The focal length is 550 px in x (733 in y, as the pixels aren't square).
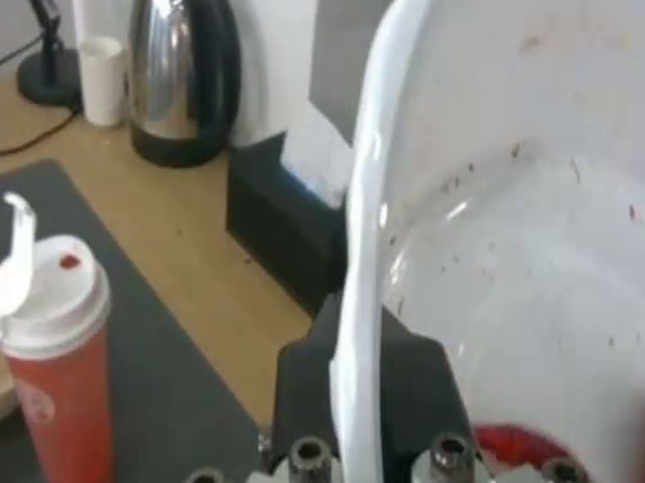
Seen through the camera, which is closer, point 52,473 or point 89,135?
point 52,473

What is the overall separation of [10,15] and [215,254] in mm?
899

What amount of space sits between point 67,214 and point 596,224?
0.73m

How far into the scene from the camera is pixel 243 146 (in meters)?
0.94

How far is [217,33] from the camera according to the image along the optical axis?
785mm

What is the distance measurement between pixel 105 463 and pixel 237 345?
0.21 metres

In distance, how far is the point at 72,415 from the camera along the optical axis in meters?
0.42

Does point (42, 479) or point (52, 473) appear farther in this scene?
point (42, 479)

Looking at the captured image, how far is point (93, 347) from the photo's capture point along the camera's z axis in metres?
0.41

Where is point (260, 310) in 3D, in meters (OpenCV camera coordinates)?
(-0.081, 0.068, 0.703)

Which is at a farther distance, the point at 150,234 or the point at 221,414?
the point at 150,234

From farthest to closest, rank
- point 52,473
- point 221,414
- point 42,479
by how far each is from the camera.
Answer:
point 221,414, point 42,479, point 52,473

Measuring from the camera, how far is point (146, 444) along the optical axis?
55.1cm

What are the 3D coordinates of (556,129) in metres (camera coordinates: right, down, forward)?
(0.082, -0.029, 0.196)

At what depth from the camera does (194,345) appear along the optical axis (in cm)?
64.8

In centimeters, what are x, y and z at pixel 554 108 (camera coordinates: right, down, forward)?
(8.0, -3.4, 19.3)

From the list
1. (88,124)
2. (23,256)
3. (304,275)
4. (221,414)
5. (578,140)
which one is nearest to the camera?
(578,140)

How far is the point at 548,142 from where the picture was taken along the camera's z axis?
0.20 metres

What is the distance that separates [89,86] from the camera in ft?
2.95

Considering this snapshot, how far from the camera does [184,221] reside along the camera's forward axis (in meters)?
0.80

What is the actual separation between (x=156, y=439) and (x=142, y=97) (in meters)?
0.45

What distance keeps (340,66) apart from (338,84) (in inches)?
0.83

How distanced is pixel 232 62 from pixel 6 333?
499 millimetres
